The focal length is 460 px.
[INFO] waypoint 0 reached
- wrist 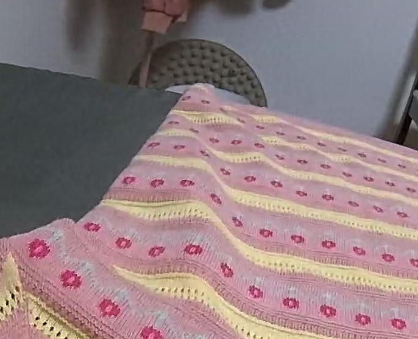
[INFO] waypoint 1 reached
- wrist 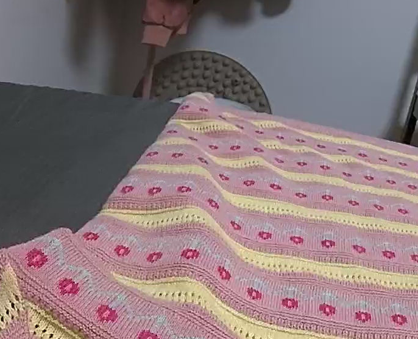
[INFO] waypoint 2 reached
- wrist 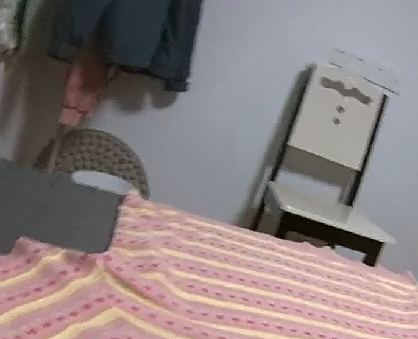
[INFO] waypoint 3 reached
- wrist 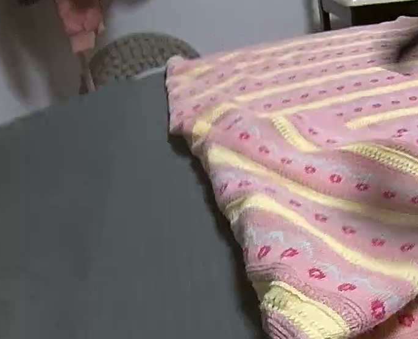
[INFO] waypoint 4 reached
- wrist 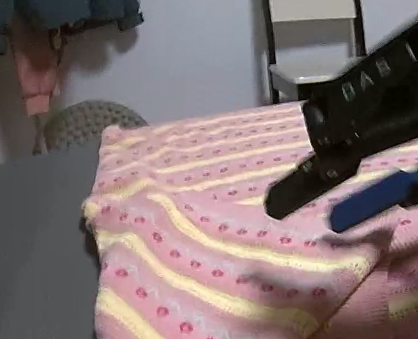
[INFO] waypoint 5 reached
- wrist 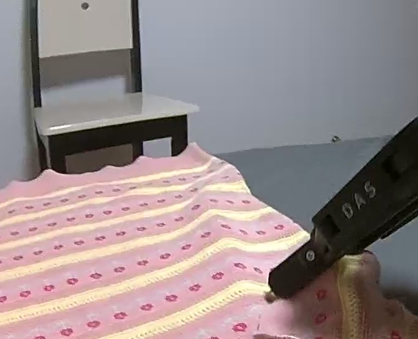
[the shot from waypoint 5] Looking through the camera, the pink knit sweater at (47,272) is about thirty-two centimetres away.
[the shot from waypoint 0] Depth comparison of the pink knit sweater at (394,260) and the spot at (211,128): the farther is the spot at (211,128).
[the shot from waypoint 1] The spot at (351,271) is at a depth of twenty centimetres.
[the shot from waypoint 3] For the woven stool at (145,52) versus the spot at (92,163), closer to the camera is the spot at (92,163).
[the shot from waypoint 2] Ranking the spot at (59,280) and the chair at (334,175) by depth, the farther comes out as the chair at (334,175).
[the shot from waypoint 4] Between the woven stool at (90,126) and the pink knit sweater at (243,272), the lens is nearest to the pink knit sweater.
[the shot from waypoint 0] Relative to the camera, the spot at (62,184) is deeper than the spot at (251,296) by seven centimetres.
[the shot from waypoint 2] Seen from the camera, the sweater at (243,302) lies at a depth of fifty centimetres.
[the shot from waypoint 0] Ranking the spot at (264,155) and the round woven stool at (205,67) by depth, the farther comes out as the round woven stool at (205,67).
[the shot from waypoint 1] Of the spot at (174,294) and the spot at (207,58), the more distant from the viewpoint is the spot at (207,58).
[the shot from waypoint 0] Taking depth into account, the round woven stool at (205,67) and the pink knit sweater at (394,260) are one hundred thirty-six centimetres apart.
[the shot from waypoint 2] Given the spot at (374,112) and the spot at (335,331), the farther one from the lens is the spot at (374,112).
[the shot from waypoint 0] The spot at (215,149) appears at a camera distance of thirty-two centimetres.
